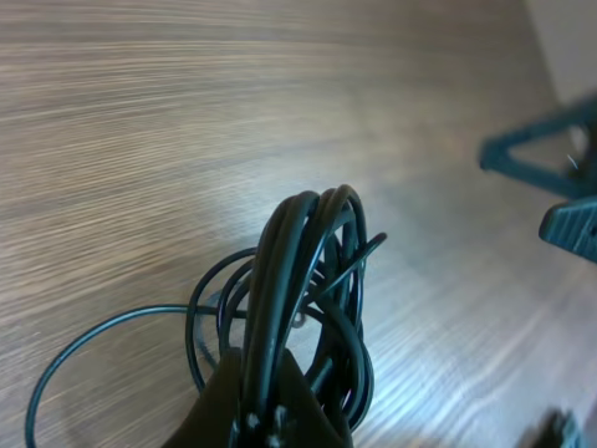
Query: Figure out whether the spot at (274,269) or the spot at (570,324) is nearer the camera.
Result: The spot at (274,269).
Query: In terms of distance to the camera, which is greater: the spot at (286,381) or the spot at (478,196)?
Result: The spot at (478,196).
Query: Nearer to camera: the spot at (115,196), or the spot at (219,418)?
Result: The spot at (219,418).
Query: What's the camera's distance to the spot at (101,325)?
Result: 22.2cm.
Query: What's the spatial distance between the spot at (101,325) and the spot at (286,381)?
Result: 18.7cm.
